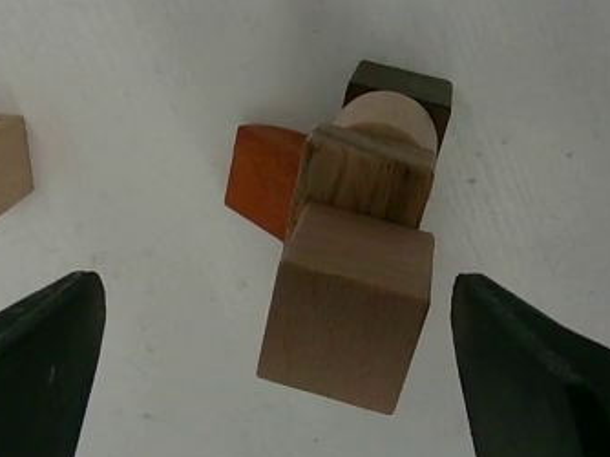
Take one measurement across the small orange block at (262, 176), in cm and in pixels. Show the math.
Physical size ≈ 3.2 cm
Edges: (253, 222), (273, 127)
Size in the image = √((273 − 253)² + (222 − 127)²) = 97 px
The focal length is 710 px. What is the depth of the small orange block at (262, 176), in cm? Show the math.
Distance = focal length × physical size / size in the image = 710 × 3.2 / 97 = 23.4 cm
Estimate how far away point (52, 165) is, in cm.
26.3
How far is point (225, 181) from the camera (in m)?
0.252
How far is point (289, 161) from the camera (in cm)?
22.4
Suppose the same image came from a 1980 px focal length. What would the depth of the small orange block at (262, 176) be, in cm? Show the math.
Distance = focal length × physical size / size in the image = 1980 × 3.2 / 97 = 65.3 cm
